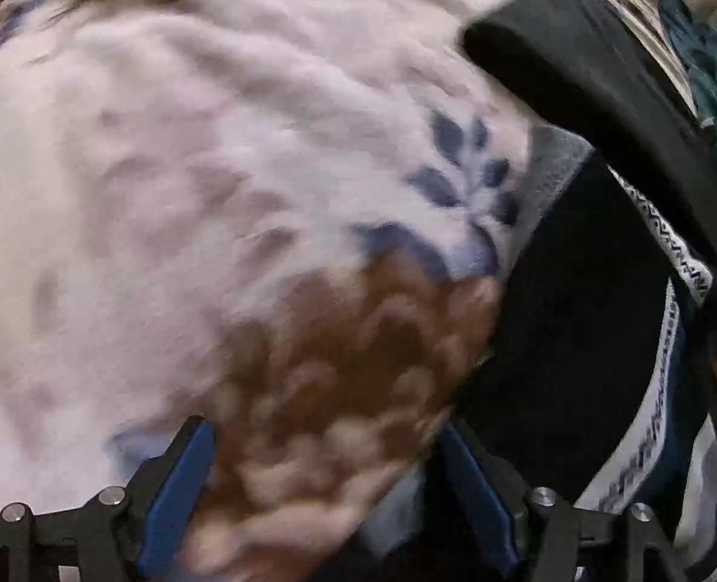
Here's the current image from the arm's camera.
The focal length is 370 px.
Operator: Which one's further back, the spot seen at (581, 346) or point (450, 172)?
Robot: Point (450, 172)
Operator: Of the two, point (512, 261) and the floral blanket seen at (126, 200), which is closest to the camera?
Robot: The floral blanket seen at (126, 200)
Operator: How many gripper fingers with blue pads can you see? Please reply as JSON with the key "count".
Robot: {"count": 2}
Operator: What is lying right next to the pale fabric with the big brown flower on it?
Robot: dark fabric with patterned white stripes
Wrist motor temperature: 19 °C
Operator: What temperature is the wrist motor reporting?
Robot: 19 °C
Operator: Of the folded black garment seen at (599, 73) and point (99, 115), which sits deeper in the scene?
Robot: The folded black garment seen at (599, 73)
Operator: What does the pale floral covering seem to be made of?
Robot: It seems to be made of a soft, plush fabric, like fleece.
